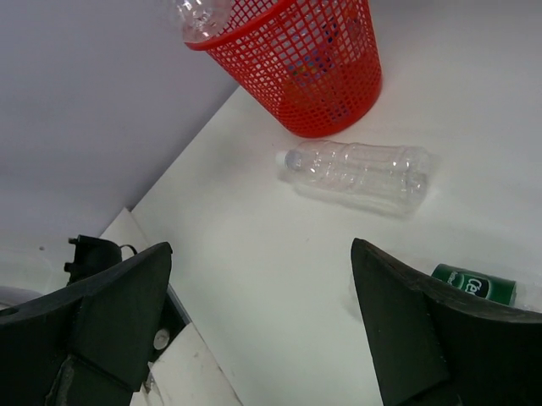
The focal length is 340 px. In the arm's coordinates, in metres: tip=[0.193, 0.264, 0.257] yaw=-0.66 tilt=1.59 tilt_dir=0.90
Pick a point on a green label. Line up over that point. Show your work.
Green label: at (495, 289)
Where the gripper would land: (405, 371)
Offset right in the picture: about 0.091 m
Offset up in the picture: about 0.028 m
Picture right, in the arm's axes = (cos(yaw), sin(yaw)) = (cos(-0.66), sin(-0.66)) = (0.790, -0.613)
Picture up, in the arm's axes = (-sin(yaw), cos(yaw)) = (0.613, 0.790)
Move = offset right * picture right + offset up * picture up = 0.091 * (0.790, -0.613) + 0.028 * (0.613, 0.790) = (0.089, -0.034) m
New position = tip + move = (0.193, 0.264) + (0.089, -0.034) = (0.282, 0.230) m
Distance to move = sqrt(0.089^2 + (-0.034)^2) = 0.095 m
Lined up before moving (within 0.02 m)? 0.095 >= 0.02, so no
